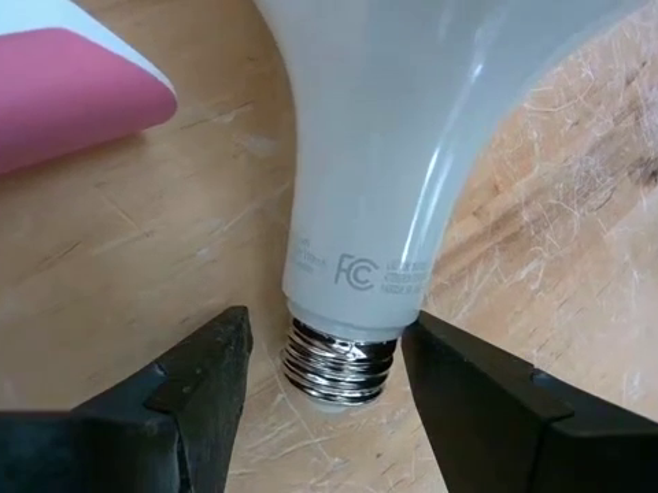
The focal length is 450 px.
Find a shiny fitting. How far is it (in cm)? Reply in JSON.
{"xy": [336, 369], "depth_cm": 9.8}
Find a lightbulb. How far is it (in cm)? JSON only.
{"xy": [411, 69], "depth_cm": 8.0}
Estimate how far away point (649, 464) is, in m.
0.042
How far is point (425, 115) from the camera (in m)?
0.083
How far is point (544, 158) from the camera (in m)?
0.165
